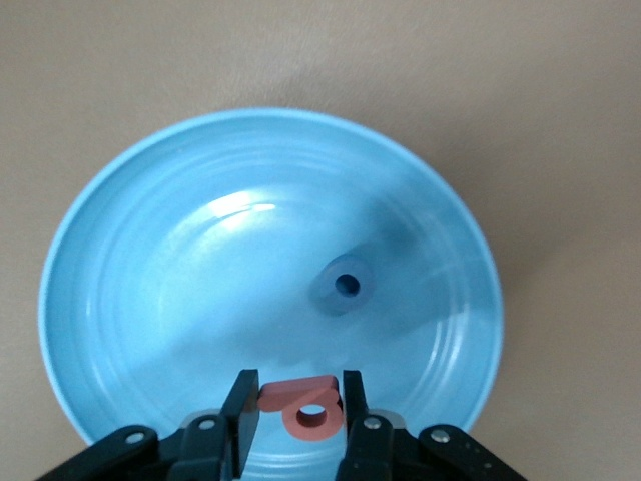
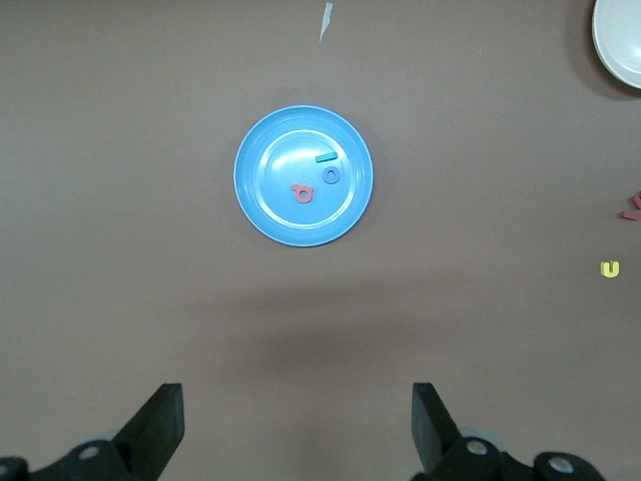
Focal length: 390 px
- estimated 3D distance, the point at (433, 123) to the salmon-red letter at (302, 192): 21.5 cm.
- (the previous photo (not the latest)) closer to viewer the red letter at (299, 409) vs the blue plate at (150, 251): The red letter.
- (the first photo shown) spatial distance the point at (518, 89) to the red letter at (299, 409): 15.9 cm.
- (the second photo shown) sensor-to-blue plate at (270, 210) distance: 57.3 cm.
